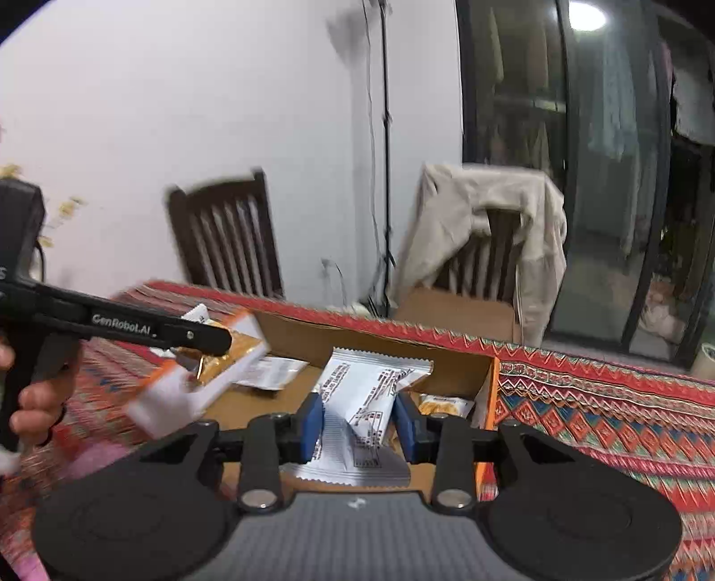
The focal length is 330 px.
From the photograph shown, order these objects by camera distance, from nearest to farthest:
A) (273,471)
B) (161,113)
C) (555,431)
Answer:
(273,471), (555,431), (161,113)

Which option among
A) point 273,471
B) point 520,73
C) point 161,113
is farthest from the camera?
point 520,73

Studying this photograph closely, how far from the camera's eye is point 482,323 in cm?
96.0

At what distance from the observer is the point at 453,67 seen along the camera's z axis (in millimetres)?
1250

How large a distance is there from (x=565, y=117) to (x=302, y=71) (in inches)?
52.85

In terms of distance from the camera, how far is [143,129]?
1.997ft

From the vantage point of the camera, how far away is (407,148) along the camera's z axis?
4.894ft

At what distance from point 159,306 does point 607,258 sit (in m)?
2.249

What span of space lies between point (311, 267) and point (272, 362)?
3.789 ft

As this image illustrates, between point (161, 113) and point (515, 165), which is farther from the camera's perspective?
point (515, 165)

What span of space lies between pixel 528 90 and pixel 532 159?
418 mm

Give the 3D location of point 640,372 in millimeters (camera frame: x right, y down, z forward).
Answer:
(437, 77, 372)

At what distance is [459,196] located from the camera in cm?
97.5

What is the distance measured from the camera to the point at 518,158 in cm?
153.0

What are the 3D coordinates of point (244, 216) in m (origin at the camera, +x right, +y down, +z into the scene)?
(-0.377, -0.350, 1.012)

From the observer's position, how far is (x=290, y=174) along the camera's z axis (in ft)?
4.027

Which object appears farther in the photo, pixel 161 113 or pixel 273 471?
pixel 161 113

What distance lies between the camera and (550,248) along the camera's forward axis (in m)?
0.889

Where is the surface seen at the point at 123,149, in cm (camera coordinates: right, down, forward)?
(-57.6, -42.6, 57.8)

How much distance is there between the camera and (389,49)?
48.88 inches

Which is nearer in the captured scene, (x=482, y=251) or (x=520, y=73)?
(x=482, y=251)

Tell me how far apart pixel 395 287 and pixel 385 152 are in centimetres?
68.2

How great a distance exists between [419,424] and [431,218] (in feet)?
3.365
